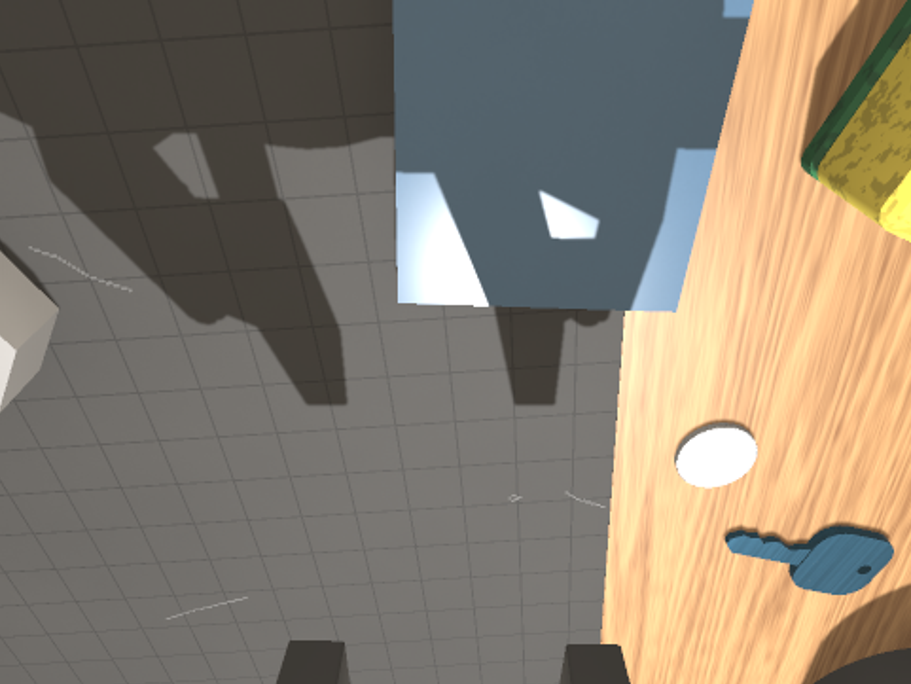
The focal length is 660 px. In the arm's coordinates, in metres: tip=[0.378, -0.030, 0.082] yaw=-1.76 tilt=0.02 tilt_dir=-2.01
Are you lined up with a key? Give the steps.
Key: pixel (822, 558)
Going straight down, the gripper lands at: (455, 459)
Offset right in the picture ≈ 0.106 m
Offset up in the picture ≈ -0.034 m
Picture right, in the arm's axes = (cos(yaw), sin(yaw)) = (cos(-1.76), sin(-1.76)) = (-0.188, -0.982)
Picture up, in the arm's axes = (-sin(yaw), cos(yaw)) = (0.982, -0.188)
Move = offset right × picture right + offset up × picture up = 0.106 × (-0.188, -0.982) + (-0.034) × (0.982, -0.188) = (-0.053, -0.098) m
New position = tip + move = (0.378, -0.030) + (-0.053, -0.098) = (0.325, -0.128) m
Length of the move = √((-0.053)² + (-0.098)²) = 0.111 m
Lined up (within 0.02 m)? 0.111 ≥ 0.02, so no
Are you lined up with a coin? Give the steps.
Coin: pixel (716, 455)
Going straight down, the gripper lands at: (455, 459)
Offset right in the picture ≈ 0.067 m
Offset up in the picture ≈ 0.004 m
Picture right, in the arm's axes = (cos(yaw), sin(yaw)) = (cos(-1.76), sin(-1.76)) = (-0.188, -0.982)
Picture up, in the arm's axes = (-sin(yaw), cos(yaw)) = (0.982, -0.188)
Move = offset right × picture right + offset up × picture up = 0.067 × (-0.188, -0.982) + 0.004 × (0.982, -0.188) = (-0.009, -0.067) m
New position = tip + move = (0.378, -0.030) + (-0.009, -0.067) = (0.369, -0.097) m
Length of the move = √((-0.009)² + (-0.067)²) = 0.068 m
Lined up (within 0.02 m)? 0.068 ≥ 0.02, so no
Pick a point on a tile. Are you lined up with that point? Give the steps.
Tile: pixel (557, 146)
Going straight down, the gripper lands at: (455, 459)
Offset right in the picture ≈ 0.018 m
Offset up in the picture ≈ 0.082 m
Picture right, in the arm's axes = (cos(yaw), sin(yaw)) = (cos(-1.76), sin(-1.76)) = (-0.188, -0.982)
Picture up, in the arm's axes = (-sin(yaw), cos(yaw)) = (0.982, -0.188)
Move = offset right × picture right + offset up × picture up = 0.018 × (-0.188, -0.982) + 0.082 × (0.982, -0.188) = (0.077, -0.033) m
New position = tip + move = (0.378, -0.030) + (0.077, -0.033) = (0.455, -0.063) m
Length of the move = √(0.077² + (-0.033)²) = 0.084 m
Lined up (within 0.02 m)? 0.084 ≥ 0.02, so no
